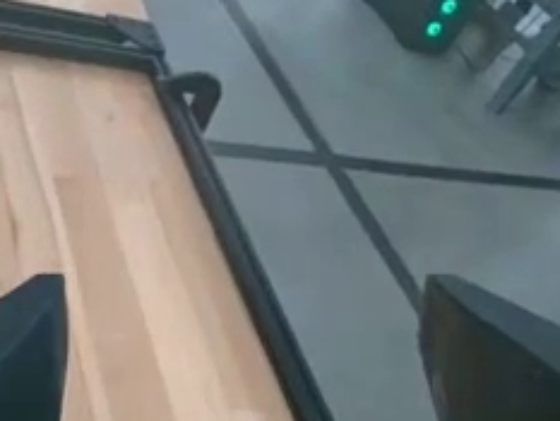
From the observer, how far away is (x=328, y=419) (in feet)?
2.02

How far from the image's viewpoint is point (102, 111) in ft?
2.62

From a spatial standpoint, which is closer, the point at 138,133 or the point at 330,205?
the point at 138,133

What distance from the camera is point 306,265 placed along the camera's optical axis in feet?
7.52

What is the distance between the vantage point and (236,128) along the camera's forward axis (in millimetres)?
2669

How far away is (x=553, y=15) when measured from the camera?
357.8 centimetres

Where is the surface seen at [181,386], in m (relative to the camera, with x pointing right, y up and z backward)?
(-0.077, -0.133, -0.591)

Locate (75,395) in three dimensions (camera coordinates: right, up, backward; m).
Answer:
(-0.145, -0.131, -0.538)

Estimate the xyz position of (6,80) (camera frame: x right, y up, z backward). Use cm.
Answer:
(-28.1, 13.3, -76.0)

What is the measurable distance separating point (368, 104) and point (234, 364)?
2693 millimetres

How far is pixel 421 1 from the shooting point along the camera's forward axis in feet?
12.51

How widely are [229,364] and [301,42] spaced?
2.92 meters

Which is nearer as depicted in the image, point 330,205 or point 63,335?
point 63,335

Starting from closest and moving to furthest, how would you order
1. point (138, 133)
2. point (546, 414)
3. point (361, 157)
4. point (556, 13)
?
1. point (546, 414)
2. point (138, 133)
3. point (361, 157)
4. point (556, 13)

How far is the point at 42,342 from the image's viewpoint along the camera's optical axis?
86mm

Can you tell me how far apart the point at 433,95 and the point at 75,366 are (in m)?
3.22

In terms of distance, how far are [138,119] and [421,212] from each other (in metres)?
2.07

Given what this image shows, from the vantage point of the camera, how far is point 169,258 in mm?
685

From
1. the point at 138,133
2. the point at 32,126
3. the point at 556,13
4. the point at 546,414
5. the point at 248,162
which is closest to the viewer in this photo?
the point at 546,414

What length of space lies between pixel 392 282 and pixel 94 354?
190.9 cm

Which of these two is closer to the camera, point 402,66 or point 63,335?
point 63,335

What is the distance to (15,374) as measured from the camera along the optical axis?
0.251 ft

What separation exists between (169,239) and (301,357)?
0.16 metres
